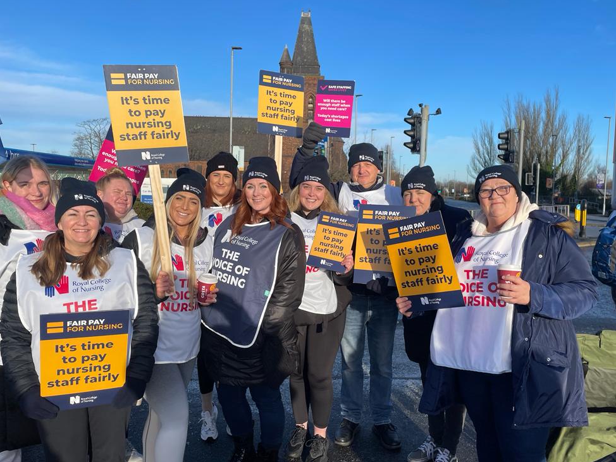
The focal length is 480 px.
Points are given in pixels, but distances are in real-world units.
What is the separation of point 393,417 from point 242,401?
168 centimetres

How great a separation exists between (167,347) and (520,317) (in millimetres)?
2076

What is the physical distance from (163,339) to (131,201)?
182 centimetres

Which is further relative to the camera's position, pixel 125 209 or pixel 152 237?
pixel 125 209

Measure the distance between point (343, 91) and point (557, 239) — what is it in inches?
152

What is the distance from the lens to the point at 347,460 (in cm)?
373

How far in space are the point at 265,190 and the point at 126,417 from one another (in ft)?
5.43

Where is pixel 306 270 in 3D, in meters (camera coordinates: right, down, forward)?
(-0.01, 0.30, 3.64)

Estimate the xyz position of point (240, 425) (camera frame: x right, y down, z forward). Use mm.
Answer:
(-484, 1383, 3448)

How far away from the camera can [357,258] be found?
3632 millimetres

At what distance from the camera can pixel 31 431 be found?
2.92 m

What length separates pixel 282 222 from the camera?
3371 mm

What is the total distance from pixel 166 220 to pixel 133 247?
0.31 metres

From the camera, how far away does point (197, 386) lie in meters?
5.09

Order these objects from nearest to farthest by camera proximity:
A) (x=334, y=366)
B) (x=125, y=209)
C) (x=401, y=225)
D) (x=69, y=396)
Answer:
1. (x=69, y=396)
2. (x=401, y=225)
3. (x=125, y=209)
4. (x=334, y=366)

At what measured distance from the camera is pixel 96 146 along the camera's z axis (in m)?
39.6

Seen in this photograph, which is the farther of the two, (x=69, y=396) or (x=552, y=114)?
(x=552, y=114)

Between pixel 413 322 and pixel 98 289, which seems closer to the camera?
pixel 98 289

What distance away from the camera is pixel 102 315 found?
2408 mm

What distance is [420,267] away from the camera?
294 cm

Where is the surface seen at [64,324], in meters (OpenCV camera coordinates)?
(-1.17, 0.45, 2.35)

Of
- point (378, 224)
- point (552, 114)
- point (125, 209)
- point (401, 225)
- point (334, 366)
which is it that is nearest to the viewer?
point (401, 225)

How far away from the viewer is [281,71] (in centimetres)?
5234
